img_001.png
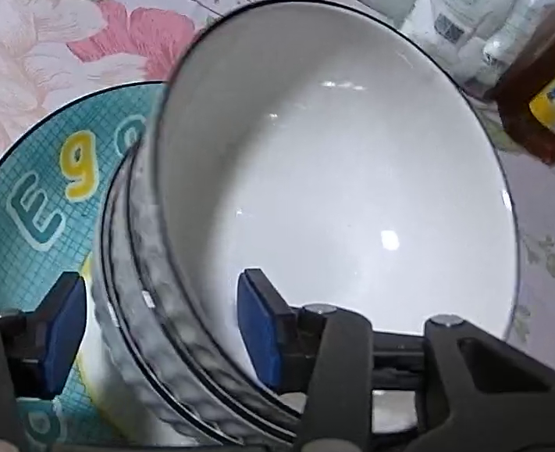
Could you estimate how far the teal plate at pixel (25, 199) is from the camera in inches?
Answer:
7.4 inches
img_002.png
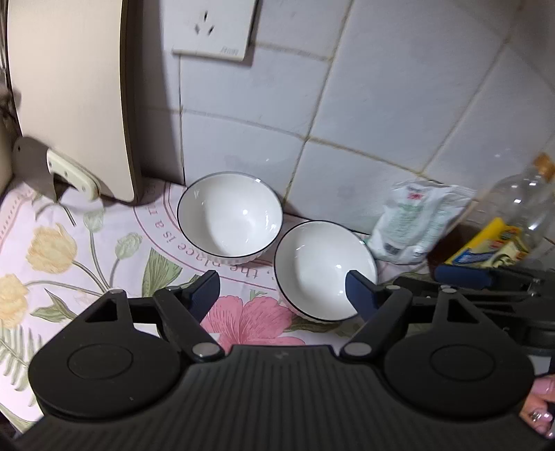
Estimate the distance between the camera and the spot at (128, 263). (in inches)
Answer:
10.8 inches
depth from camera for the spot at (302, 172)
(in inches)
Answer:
12.5 inches
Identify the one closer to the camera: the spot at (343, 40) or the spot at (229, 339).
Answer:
the spot at (343, 40)
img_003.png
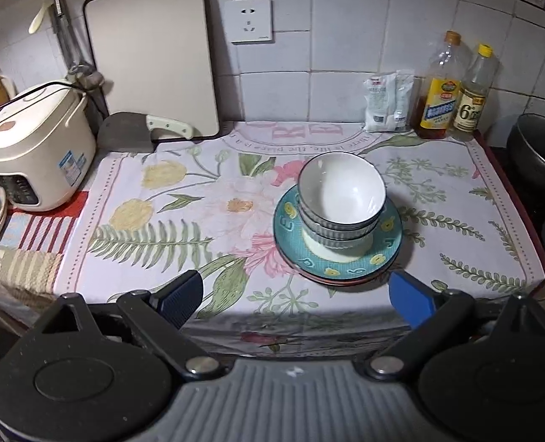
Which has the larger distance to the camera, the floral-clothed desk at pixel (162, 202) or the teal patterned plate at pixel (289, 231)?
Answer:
the floral-clothed desk
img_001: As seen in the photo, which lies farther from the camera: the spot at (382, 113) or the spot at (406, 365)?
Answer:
the spot at (382, 113)
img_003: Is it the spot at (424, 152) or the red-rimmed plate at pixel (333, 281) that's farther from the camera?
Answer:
the spot at (424, 152)
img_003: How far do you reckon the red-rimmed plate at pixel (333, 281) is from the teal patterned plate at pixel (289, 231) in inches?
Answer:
4.3 inches
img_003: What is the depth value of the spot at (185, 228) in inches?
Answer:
21.0 inches
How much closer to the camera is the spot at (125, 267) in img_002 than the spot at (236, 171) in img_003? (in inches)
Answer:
13.3 inches
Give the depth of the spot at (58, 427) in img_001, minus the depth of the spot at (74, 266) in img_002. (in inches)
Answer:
-3.2 inches
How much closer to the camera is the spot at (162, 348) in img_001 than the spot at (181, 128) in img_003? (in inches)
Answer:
19.5 inches
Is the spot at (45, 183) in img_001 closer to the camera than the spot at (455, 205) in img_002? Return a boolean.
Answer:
true
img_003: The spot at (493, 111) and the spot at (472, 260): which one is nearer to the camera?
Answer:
the spot at (472, 260)
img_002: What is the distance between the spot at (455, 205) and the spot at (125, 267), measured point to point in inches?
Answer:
16.6 inches
